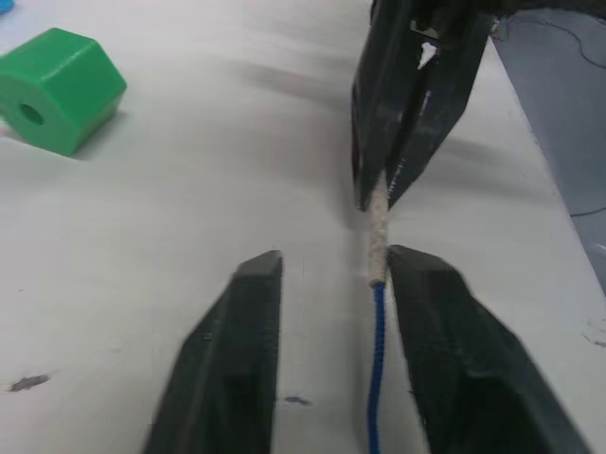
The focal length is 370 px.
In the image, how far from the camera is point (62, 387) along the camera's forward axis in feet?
0.298

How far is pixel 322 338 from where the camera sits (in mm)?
106

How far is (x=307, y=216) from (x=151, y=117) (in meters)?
0.078

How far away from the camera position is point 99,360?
0.313ft

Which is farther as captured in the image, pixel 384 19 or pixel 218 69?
pixel 218 69

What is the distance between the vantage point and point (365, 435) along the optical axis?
90mm

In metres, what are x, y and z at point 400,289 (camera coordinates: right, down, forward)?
(0.023, 0.015, 0.086)

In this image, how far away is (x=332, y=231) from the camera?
0.130 meters

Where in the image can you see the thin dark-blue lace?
[377,364]

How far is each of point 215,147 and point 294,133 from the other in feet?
0.111

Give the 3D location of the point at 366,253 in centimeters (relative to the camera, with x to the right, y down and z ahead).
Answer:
(2.2, 0.9, 12.6)

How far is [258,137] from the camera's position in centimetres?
15.3

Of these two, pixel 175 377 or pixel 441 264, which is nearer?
pixel 175 377

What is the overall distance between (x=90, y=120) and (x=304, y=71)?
0.344 ft

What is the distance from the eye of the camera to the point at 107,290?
4.17 inches

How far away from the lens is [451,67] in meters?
0.111

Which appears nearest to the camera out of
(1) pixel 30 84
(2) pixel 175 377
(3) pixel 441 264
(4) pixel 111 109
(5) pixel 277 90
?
(2) pixel 175 377
